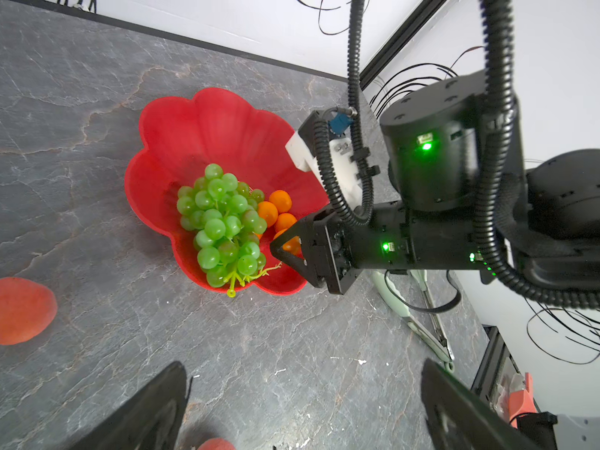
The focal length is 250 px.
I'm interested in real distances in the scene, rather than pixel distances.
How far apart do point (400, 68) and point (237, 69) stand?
0.47 m

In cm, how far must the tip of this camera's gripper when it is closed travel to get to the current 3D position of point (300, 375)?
23.7

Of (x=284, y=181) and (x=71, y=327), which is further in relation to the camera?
(x=284, y=181)

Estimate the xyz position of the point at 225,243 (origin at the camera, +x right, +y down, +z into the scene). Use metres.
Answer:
(-0.069, 0.016, 0.237)

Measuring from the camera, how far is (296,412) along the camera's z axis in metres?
0.28

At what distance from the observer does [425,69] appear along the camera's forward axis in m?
0.64

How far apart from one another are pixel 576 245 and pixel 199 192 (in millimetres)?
283

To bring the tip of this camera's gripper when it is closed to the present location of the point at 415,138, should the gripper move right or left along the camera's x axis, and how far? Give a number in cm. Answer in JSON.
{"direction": "right", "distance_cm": 6.3}

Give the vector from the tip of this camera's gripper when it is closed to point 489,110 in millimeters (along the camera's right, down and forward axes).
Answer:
(88, -102, 24)

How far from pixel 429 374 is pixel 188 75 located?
1.430 ft

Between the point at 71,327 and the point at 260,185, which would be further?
the point at 260,185

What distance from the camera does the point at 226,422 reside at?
9.49 inches

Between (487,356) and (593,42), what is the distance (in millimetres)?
603

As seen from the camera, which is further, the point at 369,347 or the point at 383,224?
the point at 369,347

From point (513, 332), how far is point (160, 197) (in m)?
0.81

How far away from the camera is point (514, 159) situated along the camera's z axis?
13.3 centimetres

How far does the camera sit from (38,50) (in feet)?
0.89

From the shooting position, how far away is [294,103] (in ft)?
1.64

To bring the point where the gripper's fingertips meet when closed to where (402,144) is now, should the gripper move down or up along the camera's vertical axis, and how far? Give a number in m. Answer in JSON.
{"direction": "up", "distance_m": 0.095}

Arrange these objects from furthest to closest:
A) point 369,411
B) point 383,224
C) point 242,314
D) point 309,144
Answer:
1. point 369,411
2. point 242,314
3. point 309,144
4. point 383,224

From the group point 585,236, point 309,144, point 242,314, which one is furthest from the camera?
point 242,314

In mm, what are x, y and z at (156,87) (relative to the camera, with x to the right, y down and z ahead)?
(-187, -168, 336)

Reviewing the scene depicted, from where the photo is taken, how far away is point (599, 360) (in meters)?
0.51

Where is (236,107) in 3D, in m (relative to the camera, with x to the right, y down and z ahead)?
(-0.085, -0.146, 0.341)

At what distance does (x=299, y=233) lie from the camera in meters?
0.24

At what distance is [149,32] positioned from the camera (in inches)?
14.66

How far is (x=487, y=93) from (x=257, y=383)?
29.6 cm
